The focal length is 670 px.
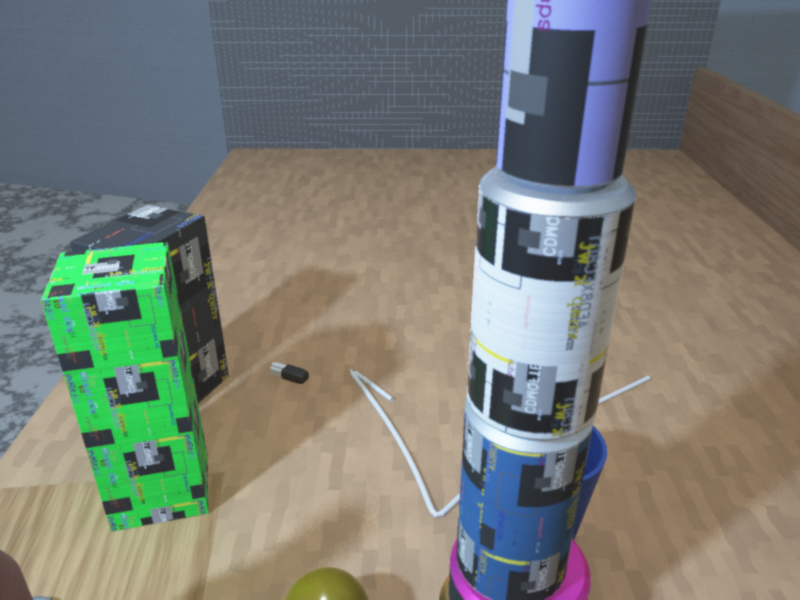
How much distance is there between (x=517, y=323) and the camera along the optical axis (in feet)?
0.957

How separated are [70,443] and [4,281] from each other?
2.207 metres

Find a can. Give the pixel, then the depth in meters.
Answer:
(517, 510), 0.343 meters

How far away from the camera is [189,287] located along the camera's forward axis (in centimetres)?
60.6

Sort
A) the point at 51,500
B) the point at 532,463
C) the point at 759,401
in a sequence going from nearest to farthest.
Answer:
1. the point at 532,463
2. the point at 51,500
3. the point at 759,401

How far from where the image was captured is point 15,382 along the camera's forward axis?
1936mm

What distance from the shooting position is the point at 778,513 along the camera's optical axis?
53.4cm

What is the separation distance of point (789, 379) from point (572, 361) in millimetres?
511

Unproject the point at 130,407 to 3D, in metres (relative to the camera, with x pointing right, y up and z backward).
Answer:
(-0.188, -0.075, -0.468)

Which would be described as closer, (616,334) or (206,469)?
(206,469)

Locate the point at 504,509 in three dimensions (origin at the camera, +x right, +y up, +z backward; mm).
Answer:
(54, -108, -346)

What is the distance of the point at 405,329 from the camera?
2.538 feet

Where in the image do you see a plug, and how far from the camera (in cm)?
(290, 372), 68.1 cm

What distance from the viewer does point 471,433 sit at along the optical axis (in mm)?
344

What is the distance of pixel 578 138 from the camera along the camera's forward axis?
10.08 inches

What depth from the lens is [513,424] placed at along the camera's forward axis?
0.318 meters

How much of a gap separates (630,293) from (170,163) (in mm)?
2658

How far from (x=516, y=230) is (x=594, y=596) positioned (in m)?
0.318
